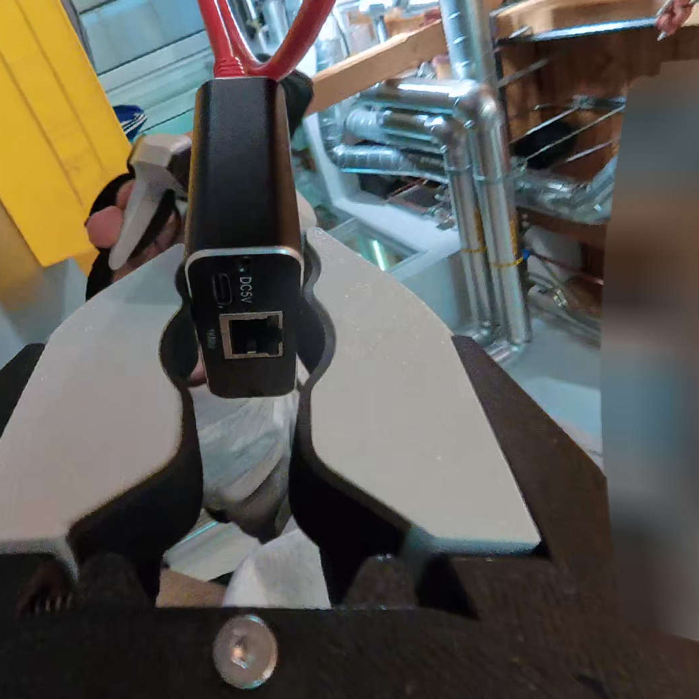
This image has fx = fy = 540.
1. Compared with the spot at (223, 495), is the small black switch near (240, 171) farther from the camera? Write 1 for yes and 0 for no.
0
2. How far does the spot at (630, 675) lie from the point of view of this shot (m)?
Roughly 0.062 m.
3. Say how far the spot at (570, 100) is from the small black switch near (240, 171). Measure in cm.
Roughly 388.7 cm.
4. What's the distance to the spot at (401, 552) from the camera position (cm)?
Roughly 6.9 cm.
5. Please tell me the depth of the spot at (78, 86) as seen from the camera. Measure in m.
Roughly 0.325 m.
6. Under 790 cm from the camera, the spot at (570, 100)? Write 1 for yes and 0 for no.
1
